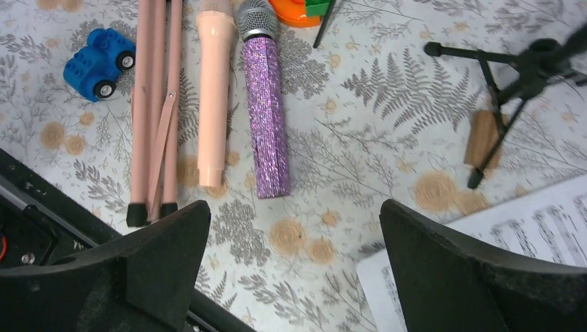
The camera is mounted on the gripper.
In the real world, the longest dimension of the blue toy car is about 9.3 centimeters.
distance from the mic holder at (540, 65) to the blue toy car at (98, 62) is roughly 47.5 centimeters
